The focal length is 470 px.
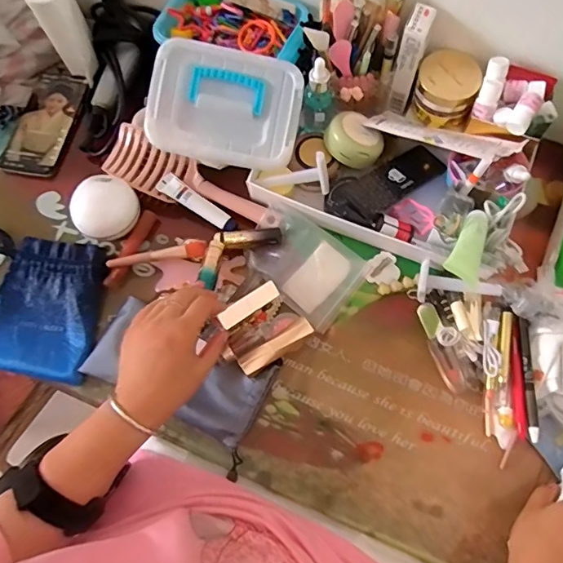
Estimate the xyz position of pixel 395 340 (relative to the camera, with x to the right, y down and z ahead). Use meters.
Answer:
(0.129, 0.067, 0.528)

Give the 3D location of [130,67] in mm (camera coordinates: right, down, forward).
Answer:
(-194, -278, 632)

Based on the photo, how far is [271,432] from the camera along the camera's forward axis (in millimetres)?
514

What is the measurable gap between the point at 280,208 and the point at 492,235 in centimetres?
23.8

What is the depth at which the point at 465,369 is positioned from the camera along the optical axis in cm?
50.2

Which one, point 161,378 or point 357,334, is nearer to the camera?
point 161,378

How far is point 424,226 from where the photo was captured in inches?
21.24

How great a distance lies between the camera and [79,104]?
640 mm

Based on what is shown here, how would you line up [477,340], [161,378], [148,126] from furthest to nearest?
[148,126]
[477,340]
[161,378]

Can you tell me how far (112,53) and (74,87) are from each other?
8.0cm

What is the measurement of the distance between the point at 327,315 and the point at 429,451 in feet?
0.588

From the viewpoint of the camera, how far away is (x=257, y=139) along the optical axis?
21.86 inches

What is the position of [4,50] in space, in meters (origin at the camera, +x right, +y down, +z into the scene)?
(-0.365, -0.305, 0.657)

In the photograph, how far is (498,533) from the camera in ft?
1.493

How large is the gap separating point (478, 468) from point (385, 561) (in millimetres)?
130

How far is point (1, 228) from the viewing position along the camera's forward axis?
0.619 m

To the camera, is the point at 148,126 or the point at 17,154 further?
the point at 17,154

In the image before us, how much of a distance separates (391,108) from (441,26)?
0.108 m

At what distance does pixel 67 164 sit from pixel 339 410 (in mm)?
460

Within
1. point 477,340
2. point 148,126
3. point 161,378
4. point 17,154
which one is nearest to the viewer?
point 161,378

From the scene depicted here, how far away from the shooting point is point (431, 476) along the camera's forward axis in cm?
47.8

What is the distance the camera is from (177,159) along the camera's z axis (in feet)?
1.903
